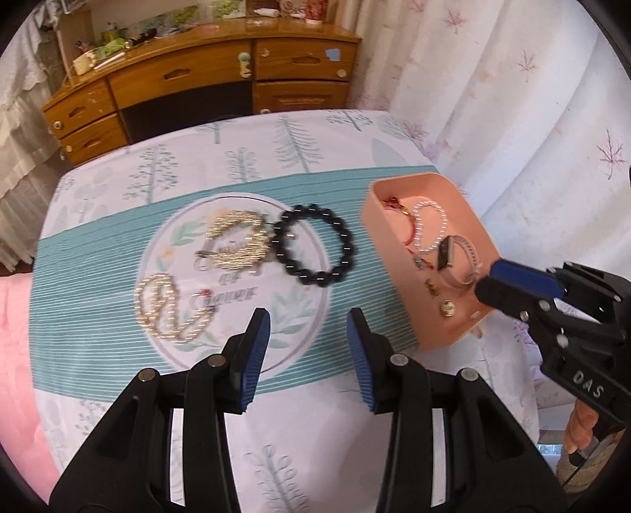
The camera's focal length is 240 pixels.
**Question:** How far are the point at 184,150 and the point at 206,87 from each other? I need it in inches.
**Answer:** 20.3

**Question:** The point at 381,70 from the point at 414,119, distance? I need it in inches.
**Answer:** 7.9

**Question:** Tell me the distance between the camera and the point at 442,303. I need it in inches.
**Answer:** 9.2

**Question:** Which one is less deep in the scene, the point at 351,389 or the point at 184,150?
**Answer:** point at 351,389

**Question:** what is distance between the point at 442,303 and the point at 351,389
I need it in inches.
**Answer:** 5.3

